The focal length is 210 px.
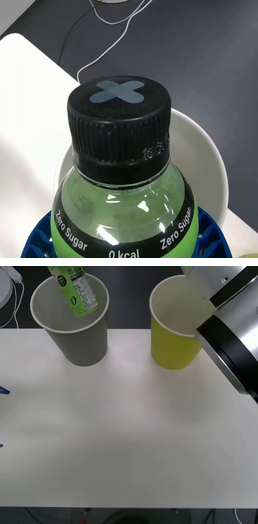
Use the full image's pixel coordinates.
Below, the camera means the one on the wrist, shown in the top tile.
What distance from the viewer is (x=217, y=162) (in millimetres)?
253

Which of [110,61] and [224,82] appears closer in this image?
[224,82]

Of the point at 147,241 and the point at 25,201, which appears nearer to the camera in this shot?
the point at 147,241

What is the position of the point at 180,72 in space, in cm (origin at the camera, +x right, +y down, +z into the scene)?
(31.8, -34.7, 130.5)

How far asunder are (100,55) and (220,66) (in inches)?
29.80

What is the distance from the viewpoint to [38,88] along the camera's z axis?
0.552 meters

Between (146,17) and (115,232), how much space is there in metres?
1.584

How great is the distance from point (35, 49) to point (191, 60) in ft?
3.290

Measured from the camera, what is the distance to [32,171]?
1.636 ft

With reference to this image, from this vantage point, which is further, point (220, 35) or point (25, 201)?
point (220, 35)

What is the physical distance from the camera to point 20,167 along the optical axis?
50.4 cm

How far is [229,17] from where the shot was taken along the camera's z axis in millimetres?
1384

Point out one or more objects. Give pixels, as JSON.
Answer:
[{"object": "black cap", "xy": [119, 121]}]

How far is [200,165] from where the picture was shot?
0.294 meters

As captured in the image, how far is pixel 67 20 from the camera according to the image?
150.5 centimetres

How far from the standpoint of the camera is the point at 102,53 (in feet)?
4.584

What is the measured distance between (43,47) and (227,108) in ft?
4.169

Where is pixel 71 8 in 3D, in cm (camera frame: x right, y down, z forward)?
(-41.8, -87.0, 153.0)
